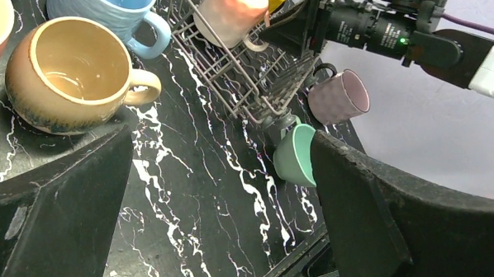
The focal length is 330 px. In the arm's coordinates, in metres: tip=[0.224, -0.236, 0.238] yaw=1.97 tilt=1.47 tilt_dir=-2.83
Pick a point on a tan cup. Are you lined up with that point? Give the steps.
Tan cup: pixel (70, 75)
Spot straight below the gripper: (64, 215)
Error right in the image ≈ -0.034 m
Error up in the image ≈ 0.132 m
Image right, in the arm's axes = (cos(yaw), sin(yaw)) = (cos(1.97), sin(1.97)) = (-0.389, 0.921)
Image up, in the arm's axes = (-sin(yaw), cos(yaw)) = (-0.921, -0.389)
Move = error right · image right + error up · image up = -0.034 · (-0.389, 0.921) + 0.132 · (-0.921, -0.389) = (-0.108, -0.083) m
Target = tip + move = (0.224, -0.236) + (-0.108, -0.083) = (0.116, -0.319) m
Distance to move = √((-0.108)² + (-0.083)²) = 0.136 m
Lined up (within 0.02 m)? 0.136 ≥ 0.02, so no
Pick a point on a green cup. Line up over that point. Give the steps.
Green cup: pixel (292, 164)
Spot straight below the gripper: (64, 215)
Error right in the image ≈ 0.270 m
Error up in the image ≈ 0.101 m
Image right, in the arm's axes = (cos(yaw), sin(yaw)) = (cos(1.97), sin(1.97)) = (-0.389, 0.921)
Image up, in the arm's axes = (-sin(yaw), cos(yaw)) = (-0.921, -0.389)
Move = error right · image right + error up · image up = 0.270 · (-0.389, 0.921) + 0.101 · (-0.921, -0.389) = (-0.198, 0.209) m
Target = tip + move = (0.224, -0.236) + (-0.198, 0.209) = (0.026, -0.027) m
Distance to move = √((-0.198)² + 0.209²) = 0.288 m
Already lined up (within 0.02 m)? 0.288 ≥ 0.02, so no
